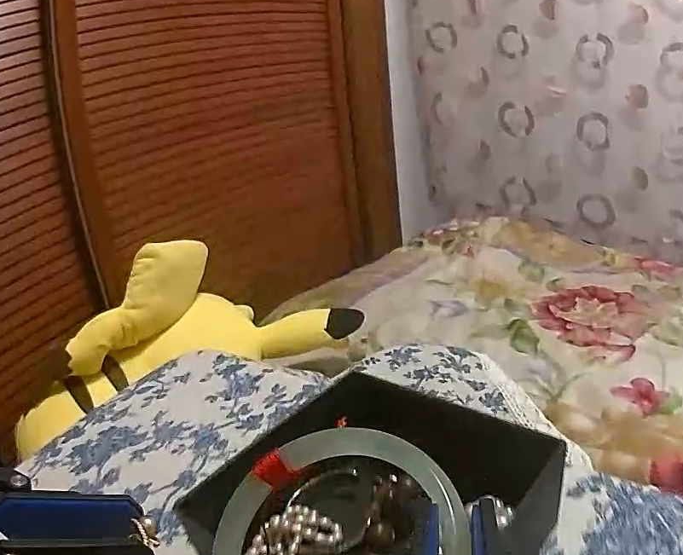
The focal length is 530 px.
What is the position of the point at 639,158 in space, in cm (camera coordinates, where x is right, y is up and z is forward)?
(107.4, 49.5, 171.3)

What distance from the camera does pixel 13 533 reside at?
142 millimetres

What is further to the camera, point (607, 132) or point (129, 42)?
point (607, 132)

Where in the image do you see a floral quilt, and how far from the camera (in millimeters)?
(671, 358), 806 millimeters

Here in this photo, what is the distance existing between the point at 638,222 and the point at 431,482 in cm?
201.7

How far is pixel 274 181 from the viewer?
1.202 metres

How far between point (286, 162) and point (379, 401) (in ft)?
3.323

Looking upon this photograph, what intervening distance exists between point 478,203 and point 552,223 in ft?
1.123

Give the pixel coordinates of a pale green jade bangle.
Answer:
(228, 537)

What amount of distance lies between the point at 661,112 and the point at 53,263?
6.228ft

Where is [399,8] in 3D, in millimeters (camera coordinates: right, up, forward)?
(191, 1216, 2129)

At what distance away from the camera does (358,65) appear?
132.4 centimetres

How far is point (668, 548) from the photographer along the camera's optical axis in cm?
18.9

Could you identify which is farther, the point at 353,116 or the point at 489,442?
the point at 353,116

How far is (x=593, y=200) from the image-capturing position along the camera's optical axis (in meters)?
1.889

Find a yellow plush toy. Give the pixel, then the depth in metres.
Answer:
(151, 332), 0.696 metres

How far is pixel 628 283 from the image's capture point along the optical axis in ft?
3.620

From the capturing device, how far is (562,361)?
33.24 inches

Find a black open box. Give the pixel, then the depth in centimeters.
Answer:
(526,460), 21.6 centimeters

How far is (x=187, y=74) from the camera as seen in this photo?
974 millimetres

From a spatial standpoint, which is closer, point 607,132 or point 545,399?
point 545,399
